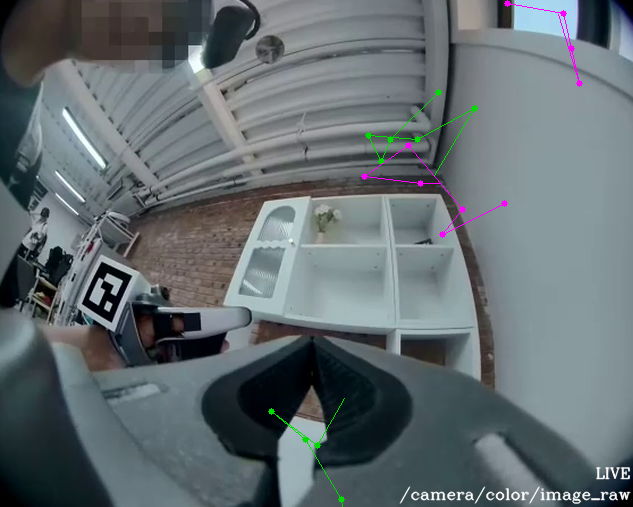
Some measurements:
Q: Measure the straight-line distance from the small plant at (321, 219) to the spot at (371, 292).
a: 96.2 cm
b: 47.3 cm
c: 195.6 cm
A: b
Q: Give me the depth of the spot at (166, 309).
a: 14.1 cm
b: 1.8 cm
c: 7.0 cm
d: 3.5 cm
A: a
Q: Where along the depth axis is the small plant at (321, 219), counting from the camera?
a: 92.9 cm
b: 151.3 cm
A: a
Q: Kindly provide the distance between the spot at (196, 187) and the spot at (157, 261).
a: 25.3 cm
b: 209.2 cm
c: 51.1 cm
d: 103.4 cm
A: d
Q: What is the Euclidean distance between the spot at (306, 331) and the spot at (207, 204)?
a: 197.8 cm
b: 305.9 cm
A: a
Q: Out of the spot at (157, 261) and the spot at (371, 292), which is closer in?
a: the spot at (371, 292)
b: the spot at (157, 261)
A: a
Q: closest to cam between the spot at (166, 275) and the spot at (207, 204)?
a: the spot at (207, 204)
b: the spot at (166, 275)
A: b
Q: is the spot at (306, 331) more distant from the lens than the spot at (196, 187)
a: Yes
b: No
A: b
